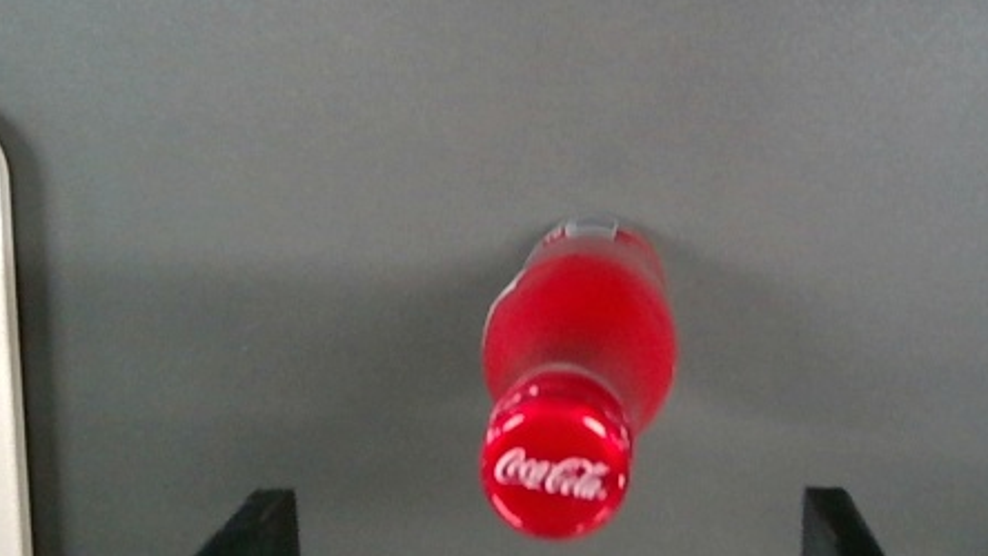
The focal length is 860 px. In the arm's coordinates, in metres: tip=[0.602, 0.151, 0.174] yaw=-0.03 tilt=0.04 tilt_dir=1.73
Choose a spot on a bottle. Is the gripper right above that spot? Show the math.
Bottle: pixel (568, 376)
Going straight down, the gripper lands at: (542, 501)
Gap right in the image ≈ 0.005 m
Gap up in the image ≈ 0.020 m
Image right, in the arm's axes = (cos(yaw), sin(yaw)) = (cos(-0.03), sin(-0.03)) = (1.000, -0.030)
Image up, in the arm's axes = (-sin(yaw), cos(yaw)) = (0.030, 1.000)
Move = gap right * image right + gap up * image up = 0.005 * (1.000, -0.030) + 0.020 * (0.030, 1.000) = (0.006, 0.020) m
Goal = tip + move = (0.602, 0.151) + (0.006, 0.020) = (0.608, 0.171) m
Length of the move = sqrt(0.006^2 + 0.020^2) = 0.021 m
Lined up (within 0.02 m)? 0.021 >= 0.02, so no
